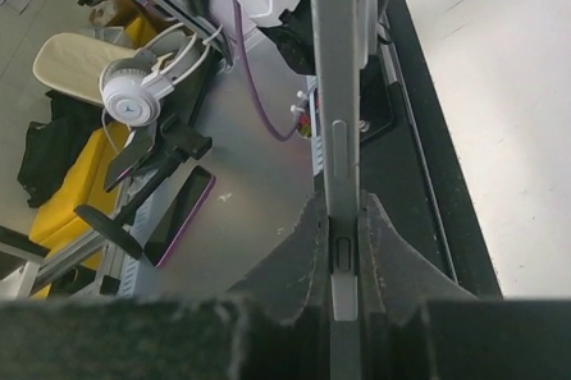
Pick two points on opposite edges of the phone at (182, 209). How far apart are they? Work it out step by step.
Real span ≈ 14.4 cm
Opposite edges: (150, 261), (207, 171)
Span in pixels = √((207 − 150)² + (261 − 171)²) = 107 px
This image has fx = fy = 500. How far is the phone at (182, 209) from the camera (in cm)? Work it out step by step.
Depth = focal length × real span / span in pixels = 500 × 14.4 / 107 = 67.3 cm
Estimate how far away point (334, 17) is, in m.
0.083
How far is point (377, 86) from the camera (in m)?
0.569
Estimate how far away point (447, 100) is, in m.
0.498
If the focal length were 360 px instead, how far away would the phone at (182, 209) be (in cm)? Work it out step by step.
Depth = focal length × real span / span in pixels = 360 × 14.4 / 107 = 48.4 cm
